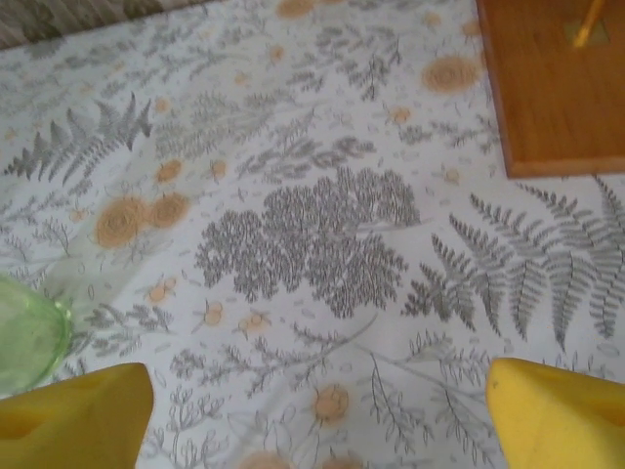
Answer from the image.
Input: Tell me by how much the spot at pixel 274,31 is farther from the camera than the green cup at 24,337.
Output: 5 inches.
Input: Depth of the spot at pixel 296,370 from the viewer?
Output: 9 inches.
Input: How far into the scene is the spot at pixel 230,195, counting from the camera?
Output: 11 inches.
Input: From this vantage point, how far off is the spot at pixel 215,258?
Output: 10 inches.
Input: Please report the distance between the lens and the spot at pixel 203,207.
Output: 11 inches.
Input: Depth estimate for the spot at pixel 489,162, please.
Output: 10 inches.
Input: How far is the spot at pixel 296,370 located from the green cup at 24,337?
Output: 7 inches.
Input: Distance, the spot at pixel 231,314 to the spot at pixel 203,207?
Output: 4 inches.
